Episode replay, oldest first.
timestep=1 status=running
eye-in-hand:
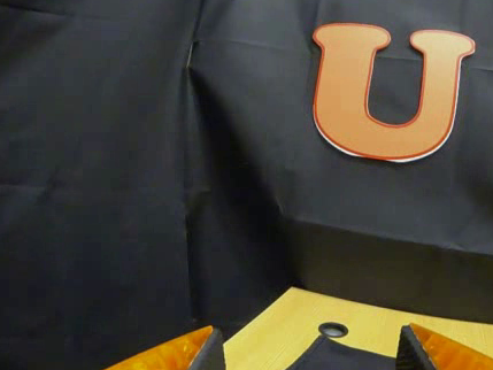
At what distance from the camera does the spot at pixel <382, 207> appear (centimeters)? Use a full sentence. The camera sees the spot at pixel <382, 207> at a depth of 62.6 centimeters.
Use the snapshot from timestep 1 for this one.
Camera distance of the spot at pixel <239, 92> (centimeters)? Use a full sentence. The spot at pixel <239, 92> lies at roughly 74.4 centimeters from the camera.
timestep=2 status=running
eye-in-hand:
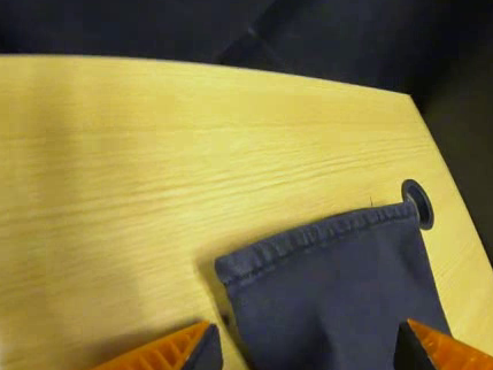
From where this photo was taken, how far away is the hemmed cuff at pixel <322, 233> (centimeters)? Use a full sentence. The hemmed cuff at pixel <322, 233> sits 19.2 centimeters from the camera.
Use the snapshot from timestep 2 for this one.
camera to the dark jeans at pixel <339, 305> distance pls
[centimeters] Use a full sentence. From the look of it, the dark jeans at pixel <339, 305> are 17.9 centimeters from the camera.
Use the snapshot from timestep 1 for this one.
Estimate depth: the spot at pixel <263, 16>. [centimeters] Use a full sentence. The camera's distance to the spot at pixel <263, 16> comes out to 72.2 centimeters.
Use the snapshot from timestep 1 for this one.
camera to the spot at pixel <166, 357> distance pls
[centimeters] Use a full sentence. Along the camera's viewing axis, the spot at pixel <166, 357> is 11.6 centimeters out.
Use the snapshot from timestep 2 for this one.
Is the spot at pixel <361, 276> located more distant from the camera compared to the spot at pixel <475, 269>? no
